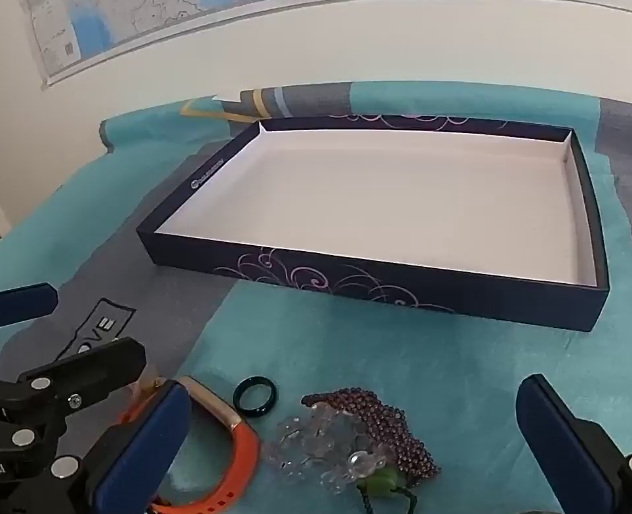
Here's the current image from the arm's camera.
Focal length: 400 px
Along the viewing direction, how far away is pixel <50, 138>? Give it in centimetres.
72 centimetres or so.

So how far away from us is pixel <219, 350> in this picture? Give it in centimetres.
Pixel <219, 350> sits about 21 centimetres away.

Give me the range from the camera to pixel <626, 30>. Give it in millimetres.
Estimated at 244 millimetres.

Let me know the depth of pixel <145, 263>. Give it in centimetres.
Pixel <145, 263> sits about 29 centimetres away.

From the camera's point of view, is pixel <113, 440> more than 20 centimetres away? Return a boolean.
false

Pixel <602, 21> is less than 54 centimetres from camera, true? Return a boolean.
true

